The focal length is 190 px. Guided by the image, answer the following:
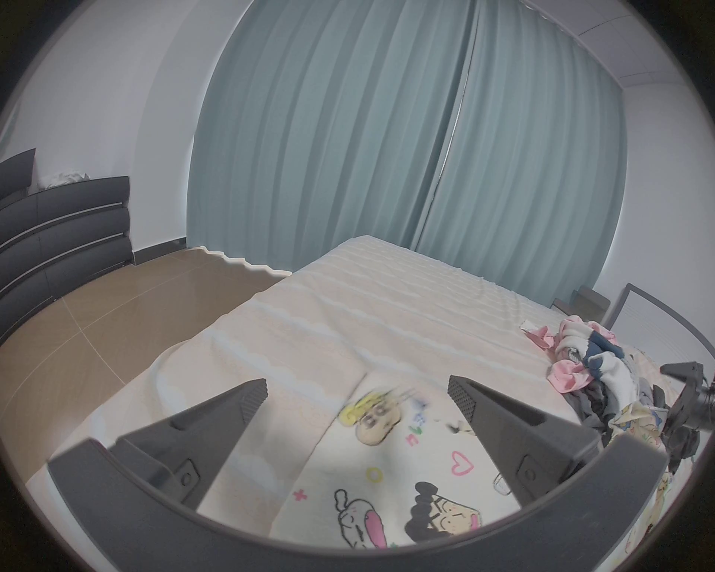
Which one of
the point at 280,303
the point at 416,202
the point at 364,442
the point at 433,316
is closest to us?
the point at 364,442

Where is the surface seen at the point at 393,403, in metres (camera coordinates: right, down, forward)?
(0.034, 0.108, 0.158)

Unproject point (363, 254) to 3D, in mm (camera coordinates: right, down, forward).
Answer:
(23, -98, 611)

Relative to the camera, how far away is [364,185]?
0.982 m

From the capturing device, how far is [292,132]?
89.5 cm

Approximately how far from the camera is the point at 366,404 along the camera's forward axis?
0.150 meters

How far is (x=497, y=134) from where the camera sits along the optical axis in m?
0.753

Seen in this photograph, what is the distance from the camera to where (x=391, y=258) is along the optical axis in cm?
66.2

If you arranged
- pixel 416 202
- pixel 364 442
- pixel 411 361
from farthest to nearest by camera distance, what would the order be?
pixel 416 202, pixel 411 361, pixel 364 442

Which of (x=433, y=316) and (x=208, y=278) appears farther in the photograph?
(x=208, y=278)

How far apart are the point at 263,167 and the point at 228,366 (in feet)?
4.052

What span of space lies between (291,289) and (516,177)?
1327 mm

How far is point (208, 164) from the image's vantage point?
0.964m

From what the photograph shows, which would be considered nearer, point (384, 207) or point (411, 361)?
point (411, 361)

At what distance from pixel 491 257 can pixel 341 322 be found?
3.809 ft

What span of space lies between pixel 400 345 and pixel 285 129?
1.264 metres

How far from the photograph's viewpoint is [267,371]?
0.512ft

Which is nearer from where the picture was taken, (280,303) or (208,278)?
(280,303)

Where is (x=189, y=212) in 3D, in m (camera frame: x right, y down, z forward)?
(-1.242, -0.546, 1.103)

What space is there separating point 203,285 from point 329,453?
116.1 cm

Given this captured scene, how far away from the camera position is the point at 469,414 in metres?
0.069

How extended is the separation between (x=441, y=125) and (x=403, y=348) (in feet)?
3.732

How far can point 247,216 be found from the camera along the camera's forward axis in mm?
1126
